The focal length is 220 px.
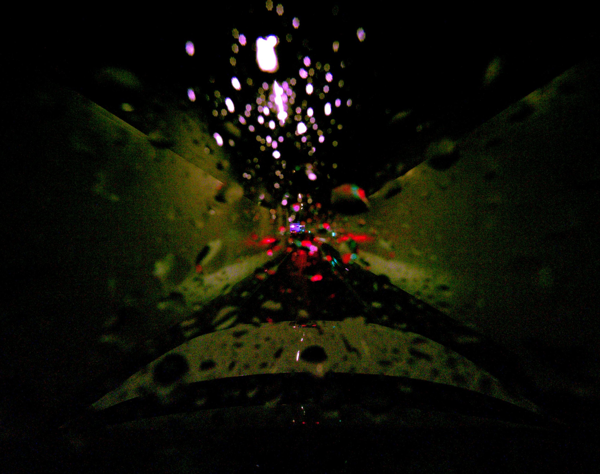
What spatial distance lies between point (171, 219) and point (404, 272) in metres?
5.47

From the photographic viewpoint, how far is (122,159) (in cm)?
286

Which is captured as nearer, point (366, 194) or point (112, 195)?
point (112, 195)

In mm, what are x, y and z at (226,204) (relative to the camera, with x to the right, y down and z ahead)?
(-2264, -884, 6496)

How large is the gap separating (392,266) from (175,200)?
5.80 metres

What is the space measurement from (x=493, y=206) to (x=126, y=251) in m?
4.88

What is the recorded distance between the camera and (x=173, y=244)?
12.7ft

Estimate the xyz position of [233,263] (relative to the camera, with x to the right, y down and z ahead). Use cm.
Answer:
(-221, 84, 700)

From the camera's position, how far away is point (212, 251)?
5.45 metres

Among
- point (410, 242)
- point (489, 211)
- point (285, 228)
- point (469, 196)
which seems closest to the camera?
point (489, 211)

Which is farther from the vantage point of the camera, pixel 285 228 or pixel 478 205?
pixel 285 228

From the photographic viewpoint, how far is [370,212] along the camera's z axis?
8.85 m

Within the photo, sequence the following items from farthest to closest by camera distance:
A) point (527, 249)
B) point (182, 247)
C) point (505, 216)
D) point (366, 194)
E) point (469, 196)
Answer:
point (366, 194) > point (182, 247) > point (469, 196) > point (505, 216) > point (527, 249)

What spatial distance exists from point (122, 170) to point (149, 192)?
52 cm

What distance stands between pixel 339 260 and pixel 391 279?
20.9 ft

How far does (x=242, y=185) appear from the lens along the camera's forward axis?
8.35m

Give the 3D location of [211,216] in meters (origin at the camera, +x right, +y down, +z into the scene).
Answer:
(-2.27, -0.46, 5.51)

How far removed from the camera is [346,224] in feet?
48.4

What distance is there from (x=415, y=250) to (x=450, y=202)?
1632mm

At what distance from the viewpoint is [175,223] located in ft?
13.0

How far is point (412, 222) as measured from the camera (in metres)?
5.29

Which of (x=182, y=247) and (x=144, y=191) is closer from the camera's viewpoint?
(x=144, y=191)

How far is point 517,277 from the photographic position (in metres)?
2.67
